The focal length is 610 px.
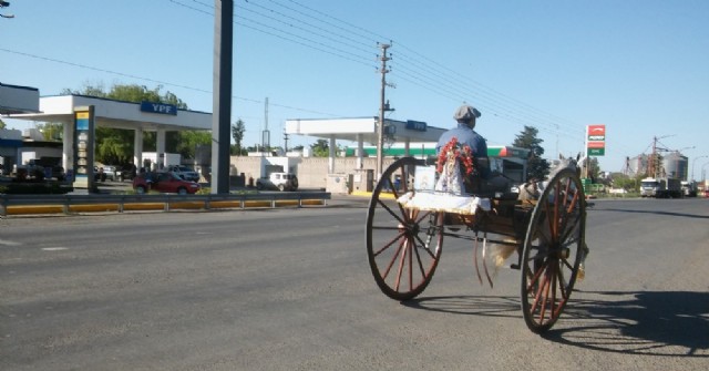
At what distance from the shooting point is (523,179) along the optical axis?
733 cm

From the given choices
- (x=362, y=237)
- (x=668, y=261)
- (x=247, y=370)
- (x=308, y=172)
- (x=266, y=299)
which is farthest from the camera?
(x=308, y=172)

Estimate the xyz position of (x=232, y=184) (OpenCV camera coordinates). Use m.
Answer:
(-12.19, -0.11, 60.25)

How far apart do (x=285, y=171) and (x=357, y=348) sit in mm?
55894

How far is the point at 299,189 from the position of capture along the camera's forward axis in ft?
175

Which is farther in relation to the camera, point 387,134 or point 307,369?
point 387,134

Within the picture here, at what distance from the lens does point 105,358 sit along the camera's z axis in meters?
4.65

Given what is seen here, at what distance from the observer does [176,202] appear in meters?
22.5

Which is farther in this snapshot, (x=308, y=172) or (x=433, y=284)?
(x=308, y=172)

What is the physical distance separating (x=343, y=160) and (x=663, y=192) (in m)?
45.0

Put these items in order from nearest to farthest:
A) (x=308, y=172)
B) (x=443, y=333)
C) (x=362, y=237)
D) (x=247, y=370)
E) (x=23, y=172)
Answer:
(x=247, y=370) < (x=443, y=333) < (x=362, y=237) < (x=23, y=172) < (x=308, y=172)

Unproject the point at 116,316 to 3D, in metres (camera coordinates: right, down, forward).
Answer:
(-2.32, 1.28, 5.90)

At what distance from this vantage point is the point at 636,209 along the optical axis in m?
35.3

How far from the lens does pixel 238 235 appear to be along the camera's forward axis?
13.9 metres

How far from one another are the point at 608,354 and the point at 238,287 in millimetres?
4334

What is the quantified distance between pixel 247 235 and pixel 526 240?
9570mm

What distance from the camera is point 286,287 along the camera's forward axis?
772 cm

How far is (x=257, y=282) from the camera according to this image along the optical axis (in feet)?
26.1

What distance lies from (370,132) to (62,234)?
3862cm

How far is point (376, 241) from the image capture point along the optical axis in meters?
12.8

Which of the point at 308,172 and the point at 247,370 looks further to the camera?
the point at 308,172

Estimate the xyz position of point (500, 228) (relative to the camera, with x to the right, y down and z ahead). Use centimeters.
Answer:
(154, 46, 639)

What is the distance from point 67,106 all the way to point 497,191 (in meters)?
42.0
